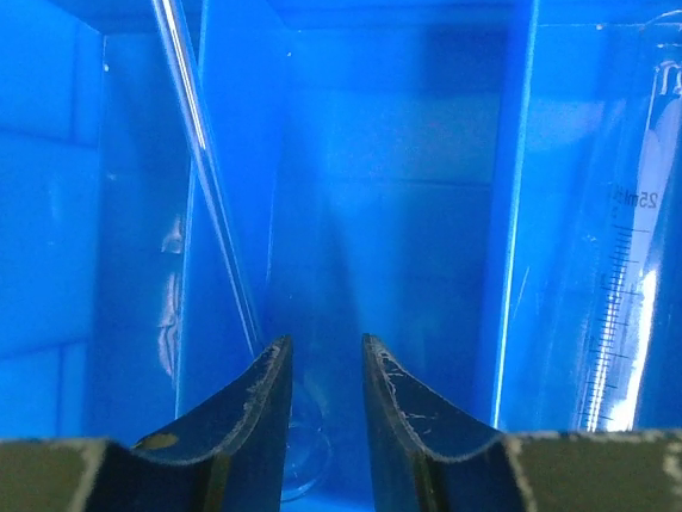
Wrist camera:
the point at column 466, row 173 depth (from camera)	15.6cm.
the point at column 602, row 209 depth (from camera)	14.5cm.
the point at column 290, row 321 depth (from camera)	17.4cm.
